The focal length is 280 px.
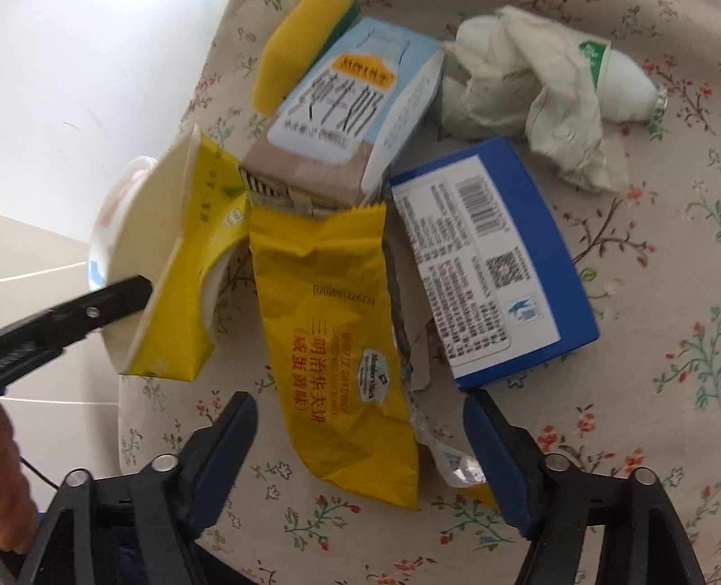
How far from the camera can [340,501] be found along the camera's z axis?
168 mm

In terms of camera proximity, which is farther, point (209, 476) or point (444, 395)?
point (444, 395)

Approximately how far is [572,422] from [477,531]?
0.283 ft

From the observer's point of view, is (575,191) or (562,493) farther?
(575,191)

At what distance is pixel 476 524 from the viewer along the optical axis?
0.427ft

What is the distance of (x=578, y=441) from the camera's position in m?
0.118

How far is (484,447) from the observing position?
8.6 centimetres

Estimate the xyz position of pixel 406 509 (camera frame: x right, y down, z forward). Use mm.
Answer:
(25, 126, 150)

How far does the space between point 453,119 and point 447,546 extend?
0.891 feet

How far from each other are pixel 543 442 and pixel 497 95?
196 mm

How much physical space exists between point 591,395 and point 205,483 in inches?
7.03

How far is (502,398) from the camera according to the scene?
0.464 feet

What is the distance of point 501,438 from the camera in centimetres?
7.7

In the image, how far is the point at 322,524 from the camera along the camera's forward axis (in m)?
0.170

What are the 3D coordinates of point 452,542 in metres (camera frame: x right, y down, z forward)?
(0.054, 0.147, 0.133)

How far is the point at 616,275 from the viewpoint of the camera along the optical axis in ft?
0.403

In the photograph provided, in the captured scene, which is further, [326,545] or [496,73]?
[326,545]
